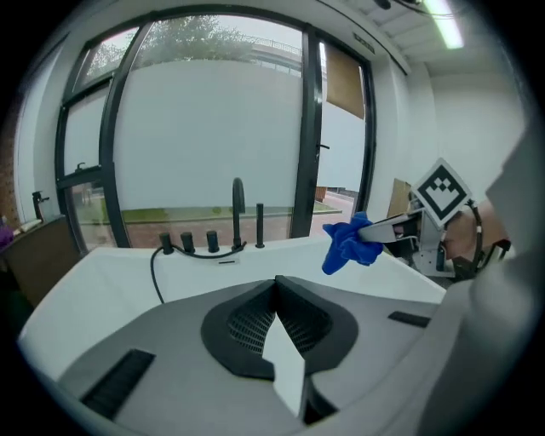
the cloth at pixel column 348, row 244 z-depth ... 21.7 centimetres
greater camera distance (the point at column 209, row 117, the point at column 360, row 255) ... The point at column 209, row 117
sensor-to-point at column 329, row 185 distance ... 109.7 centimetres
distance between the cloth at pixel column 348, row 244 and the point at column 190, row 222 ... 99.0 centimetres
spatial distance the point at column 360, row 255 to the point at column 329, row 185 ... 103.2 centimetres
